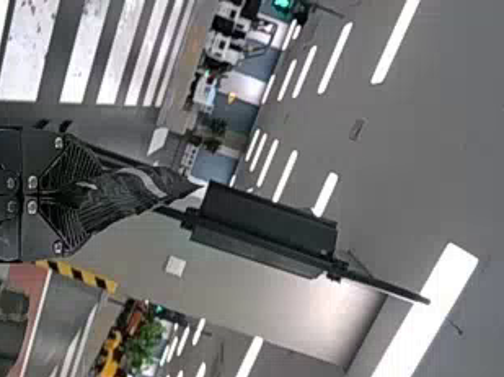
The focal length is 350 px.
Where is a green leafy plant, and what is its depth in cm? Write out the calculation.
Pixel: (141, 345)
Edges: (129, 363), (162, 327)
Size in pixels = √((162 - 129)² + (363 - 327)²) = 49 px
True size ≈ 121.8 cm
Depth = focal length · true size / size in pixels = 350 · 121.8 / 49 = 870.0 cm
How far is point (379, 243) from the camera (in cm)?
284.8
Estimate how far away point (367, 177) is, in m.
3.441
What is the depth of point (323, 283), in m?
2.492
